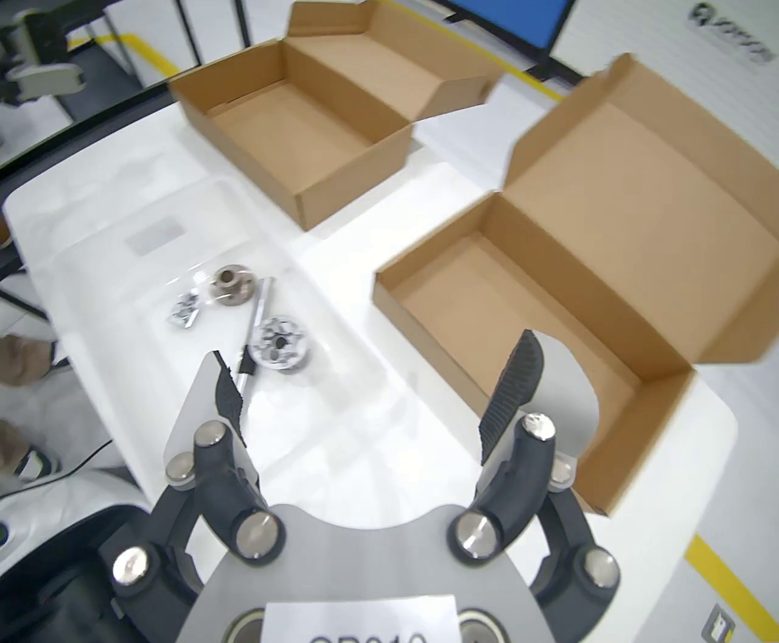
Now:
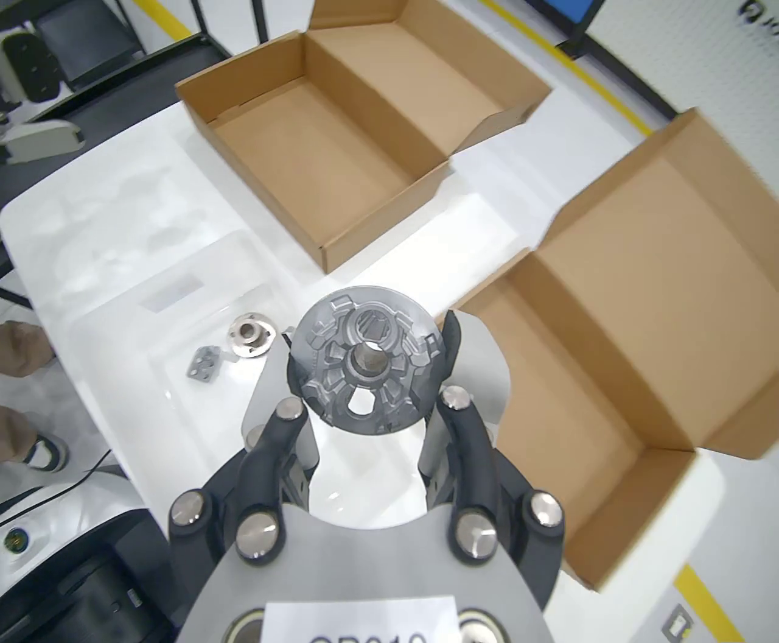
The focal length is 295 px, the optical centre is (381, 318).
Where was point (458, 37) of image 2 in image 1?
[419, 37]
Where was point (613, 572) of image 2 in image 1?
[623, 496]
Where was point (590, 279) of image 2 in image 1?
[554, 209]
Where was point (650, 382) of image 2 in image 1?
[630, 300]
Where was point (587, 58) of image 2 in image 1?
[555, 79]
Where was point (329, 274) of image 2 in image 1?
[308, 231]
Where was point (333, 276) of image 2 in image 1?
[311, 233]
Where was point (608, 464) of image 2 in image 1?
[604, 397]
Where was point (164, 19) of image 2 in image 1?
[165, 68]
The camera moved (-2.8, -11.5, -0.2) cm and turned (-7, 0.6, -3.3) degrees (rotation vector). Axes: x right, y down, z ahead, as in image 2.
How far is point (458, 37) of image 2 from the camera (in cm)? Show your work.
Same point in image 1: (419, 37)
Lens distortion: too large to triangulate
Estimated depth ≈ 43.7 cm
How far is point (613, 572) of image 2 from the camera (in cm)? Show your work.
Same point in image 1: (623, 496)
Lens distortion: too large to triangulate
Estimated depth ≈ 27.2 cm
